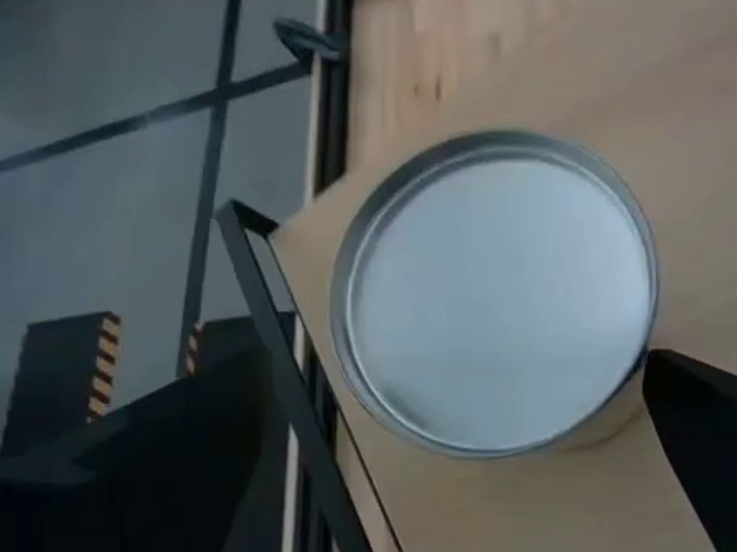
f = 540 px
What's the distance to the spot at (144, 78) from the camera position? Use feet. No need to be exact. Leave out the unit.
8
Given the spot at (73, 261) and the spot at (68, 28), return the one closer to the camera.
spot at (73, 261)
The spot at (627, 79) and the spot at (35, 302): which is further from the camera?
spot at (35, 302)
